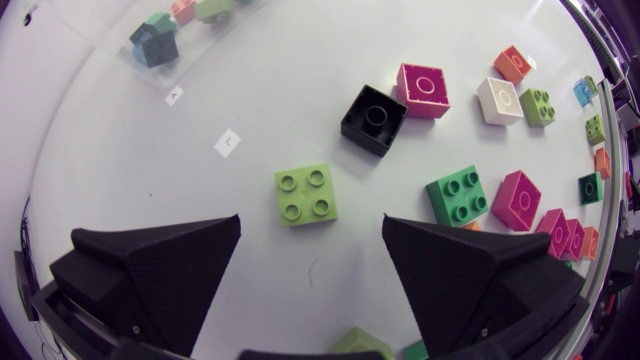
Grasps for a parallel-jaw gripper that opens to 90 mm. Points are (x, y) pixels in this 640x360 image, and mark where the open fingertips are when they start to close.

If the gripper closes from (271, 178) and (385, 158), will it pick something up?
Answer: No

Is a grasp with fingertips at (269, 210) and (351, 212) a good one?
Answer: Yes

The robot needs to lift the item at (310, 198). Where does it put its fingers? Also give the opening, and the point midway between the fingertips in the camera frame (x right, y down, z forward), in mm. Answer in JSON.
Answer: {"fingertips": [[266, 203], [351, 189]], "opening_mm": 54, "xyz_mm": [-1, 21, 137]}

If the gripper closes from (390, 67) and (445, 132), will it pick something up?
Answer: Yes

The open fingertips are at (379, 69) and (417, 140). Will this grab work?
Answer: Yes

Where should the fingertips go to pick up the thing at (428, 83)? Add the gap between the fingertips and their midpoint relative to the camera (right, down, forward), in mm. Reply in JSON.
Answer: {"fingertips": [[353, 94], [415, 132]], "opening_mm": 50, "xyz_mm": [50, -34, 145]}

